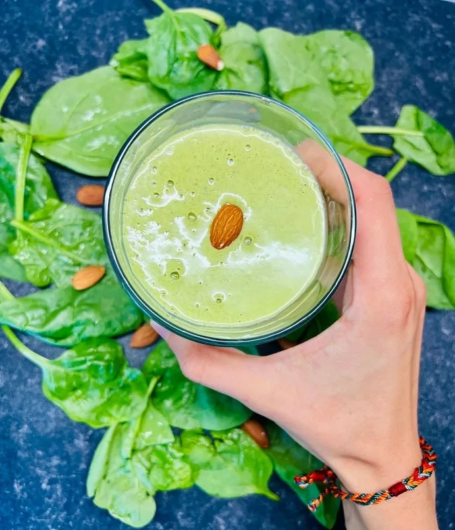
please estimate depth for the colorful braided bracelet at pixel 369,498
[1] 0.418m
[2] 0.917m
[3] 2.012m
[4] 0.190m
1

I'd like the distance from the camera to the whole almond at pixel 226,226.
[1] 0.862m
[2] 0.576m
[3] 0.385m
[4] 0.258m
3

Depth of pixel 60,111 from the viewer?
[1] 0.904m
[2] 0.447m
[3] 0.221m
2

What's the z-distance of pixel 363,285 from the camera?
[1] 0.388m
[2] 0.246m
1

What is the distance between the camera and pixel 155,184?
[1] 0.897m
[2] 0.396m
[3] 0.596m
[4] 0.263m
2

Find the depth of pixel 430,423.
[1] 0.479m
[2] 0.263m
1

Distance between pixel 155,184 and the whole almond at pixel 226,226 please
[1] 0.022m
[2] 0.063m
[3] 0.037m
[4] 0.013m
3

